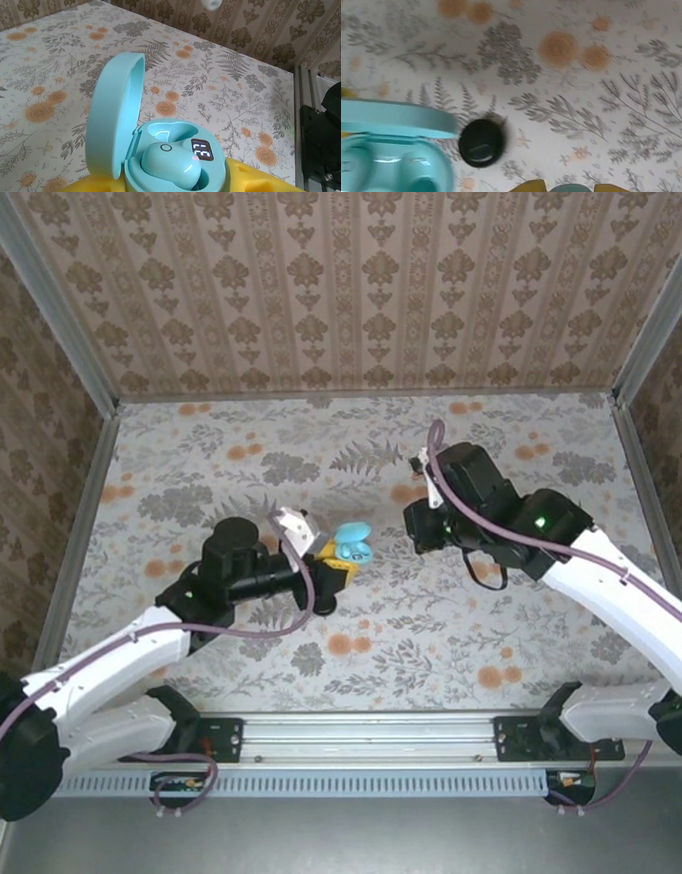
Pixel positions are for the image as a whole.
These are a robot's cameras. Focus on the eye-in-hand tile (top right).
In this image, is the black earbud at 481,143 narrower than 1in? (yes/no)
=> No
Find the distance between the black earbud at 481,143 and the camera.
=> 357mm
